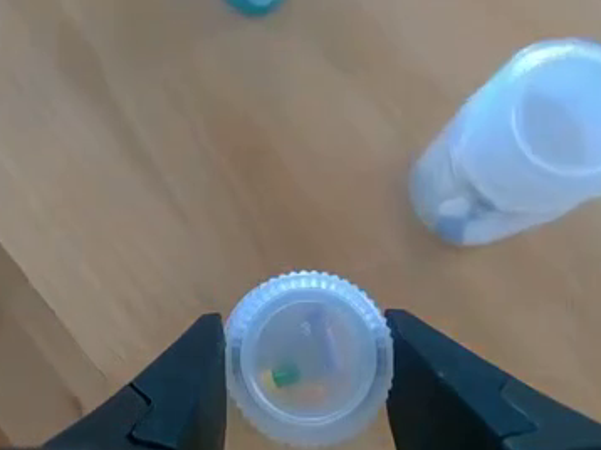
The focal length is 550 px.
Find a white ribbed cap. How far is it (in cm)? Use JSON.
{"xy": [306, 358], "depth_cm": 9.9}
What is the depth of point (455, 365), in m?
0.08
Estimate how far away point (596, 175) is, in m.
0.10
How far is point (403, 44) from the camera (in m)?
0.17
